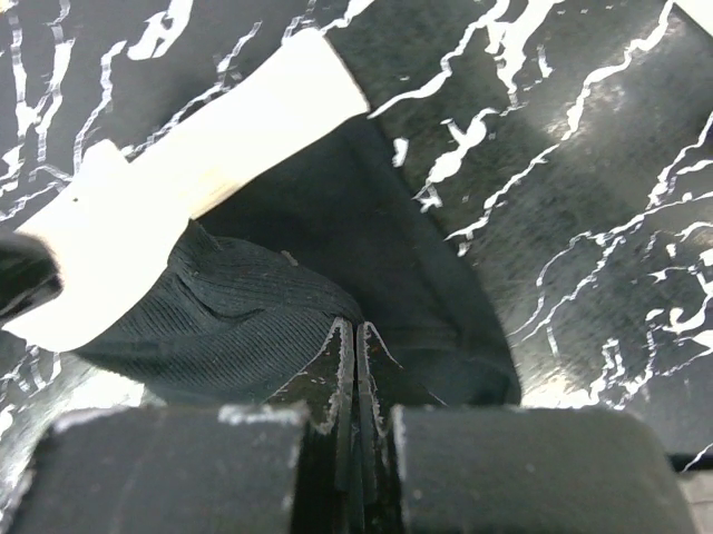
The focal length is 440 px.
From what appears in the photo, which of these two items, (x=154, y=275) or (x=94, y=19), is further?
(x=94, y=19)

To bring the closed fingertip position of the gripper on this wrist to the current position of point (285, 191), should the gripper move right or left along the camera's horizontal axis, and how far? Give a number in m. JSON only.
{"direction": "left", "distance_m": 0.030}

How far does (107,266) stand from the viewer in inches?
5.43

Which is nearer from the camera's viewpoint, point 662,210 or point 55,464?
point 55,464

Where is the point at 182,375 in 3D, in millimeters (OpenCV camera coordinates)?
(-68, 39, 164)

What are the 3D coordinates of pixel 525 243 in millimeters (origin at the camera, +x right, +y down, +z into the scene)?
(67, -12, 178)

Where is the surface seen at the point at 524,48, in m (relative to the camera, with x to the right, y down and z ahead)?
(0.062, -0.085, 0.164)

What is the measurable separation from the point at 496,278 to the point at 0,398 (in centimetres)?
26.1

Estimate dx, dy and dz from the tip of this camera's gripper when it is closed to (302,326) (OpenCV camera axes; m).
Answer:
(-0.018, 0.000, 0.002)

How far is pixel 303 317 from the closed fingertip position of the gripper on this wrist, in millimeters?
18

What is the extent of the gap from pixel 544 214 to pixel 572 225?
1.2cm

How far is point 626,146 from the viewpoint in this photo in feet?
0.544

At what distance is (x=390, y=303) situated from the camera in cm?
18.1

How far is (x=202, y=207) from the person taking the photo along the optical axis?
0.609ft

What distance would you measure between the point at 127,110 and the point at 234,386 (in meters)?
0.129

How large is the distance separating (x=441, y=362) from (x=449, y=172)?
0.077m

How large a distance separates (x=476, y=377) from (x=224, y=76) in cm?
16.3

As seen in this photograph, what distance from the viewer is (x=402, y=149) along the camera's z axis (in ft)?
0.582

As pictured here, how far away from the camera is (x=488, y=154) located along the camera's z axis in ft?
0.568

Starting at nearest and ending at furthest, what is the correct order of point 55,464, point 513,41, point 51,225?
1. point 55,464
2. point 51,225
3. point 513,41

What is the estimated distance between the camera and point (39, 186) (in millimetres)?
203

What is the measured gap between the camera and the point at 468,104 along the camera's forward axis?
6.72 inches

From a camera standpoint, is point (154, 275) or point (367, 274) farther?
point (367, 274)

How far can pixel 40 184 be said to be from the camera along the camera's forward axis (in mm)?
202

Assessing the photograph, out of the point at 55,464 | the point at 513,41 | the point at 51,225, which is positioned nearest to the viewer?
the point at 55,464

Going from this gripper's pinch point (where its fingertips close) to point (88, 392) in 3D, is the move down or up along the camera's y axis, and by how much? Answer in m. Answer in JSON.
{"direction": "down", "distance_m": 0.042}

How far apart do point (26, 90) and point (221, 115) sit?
0.098 m
